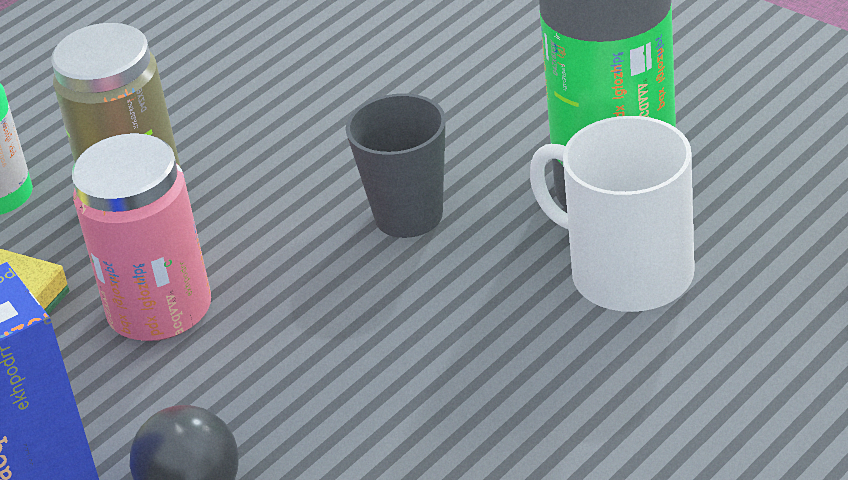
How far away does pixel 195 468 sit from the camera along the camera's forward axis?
121.7 cm

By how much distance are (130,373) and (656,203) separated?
0.368 m

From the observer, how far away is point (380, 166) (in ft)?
4.561

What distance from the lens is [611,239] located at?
4.328ft

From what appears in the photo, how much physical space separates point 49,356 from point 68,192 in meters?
0.367

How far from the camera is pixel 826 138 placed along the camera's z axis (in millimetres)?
1476

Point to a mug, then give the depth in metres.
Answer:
[630,228], 1.310 metres

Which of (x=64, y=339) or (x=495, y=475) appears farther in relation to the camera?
(x=64, y=339)

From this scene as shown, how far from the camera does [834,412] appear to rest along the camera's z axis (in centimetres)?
126.6

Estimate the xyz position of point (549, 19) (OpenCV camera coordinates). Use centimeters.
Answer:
(8.3, -14.6, 134.3)

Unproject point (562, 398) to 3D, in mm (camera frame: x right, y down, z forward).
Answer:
(89, 101, 1301)

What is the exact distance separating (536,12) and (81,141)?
41.1cm

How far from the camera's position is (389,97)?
1430mm

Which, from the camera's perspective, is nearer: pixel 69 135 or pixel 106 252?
pixel 106 252

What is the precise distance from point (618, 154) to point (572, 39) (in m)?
0.089

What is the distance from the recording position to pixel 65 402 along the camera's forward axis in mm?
1198

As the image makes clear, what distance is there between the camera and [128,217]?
4.299 ft
